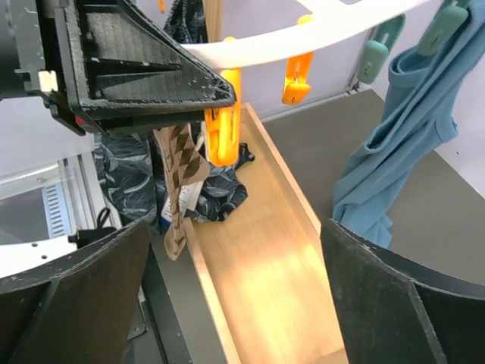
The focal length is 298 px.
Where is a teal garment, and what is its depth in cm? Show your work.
Location: (402, 129)
Endpoints: (385, 102), (457, 134)
Span in pixels = √((457 − 385)² + (134 − 102)²) = 79 px
Physical span ≈ 10.3 cm
Distance from the camera = focal length × physical span ÷ span in pixels = 298 × 10.3 ÷ 79 = 38.9 cm
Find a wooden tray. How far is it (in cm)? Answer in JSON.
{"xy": [265, 258], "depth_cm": 55.5}
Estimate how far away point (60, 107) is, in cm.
14.6
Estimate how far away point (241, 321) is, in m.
0.492
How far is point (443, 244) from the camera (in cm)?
59.8
